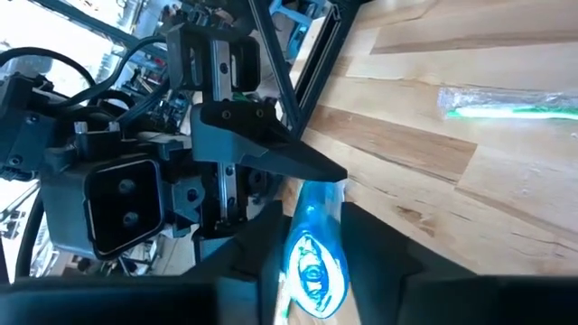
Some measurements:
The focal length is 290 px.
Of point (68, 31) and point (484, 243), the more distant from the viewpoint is point (68, 31).
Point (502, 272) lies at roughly 0.210 meters from the camera.
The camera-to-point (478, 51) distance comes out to 0.284 meters.
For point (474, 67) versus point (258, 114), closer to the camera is point (258, 114).
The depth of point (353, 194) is 0.373 meters.
